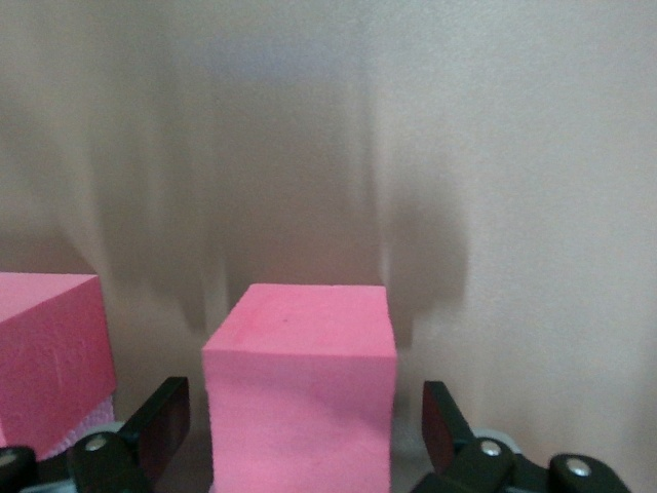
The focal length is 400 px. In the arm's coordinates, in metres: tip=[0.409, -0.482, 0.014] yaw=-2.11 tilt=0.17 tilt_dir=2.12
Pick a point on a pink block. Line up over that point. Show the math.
Pink block: pixel (300, 359)
Going straight down, the gripper lands at: (306, 401)
Error right in the image ≈ 0.006 m
Error up in the image ≈ 0.039 m
Image right, in the arm's axes = (cos(yaw), sin(yaw)) = (cos(-2.11), sin(-2.11)) = (-0.513, -0.858)
Image up, in the arm's axes = (-sin(yaw), cos(yaw)) = (0.858, -0.513)
Move = error right · image right + error up · image up = 0.006 · (-0.513, -0.858) + 0.039 · (0.858, -0.513) = (0.030, -0.025) m
Goal = tip + move = (0.409, -0.482) + (0.030, -0.025) = (0.439, -0.507) m
Length of the move = √(0.030² + (-0.025)²) = 0.039 m
Lined up before moving (within 0.02 m)? 0.039 ≥ 0.02, so no
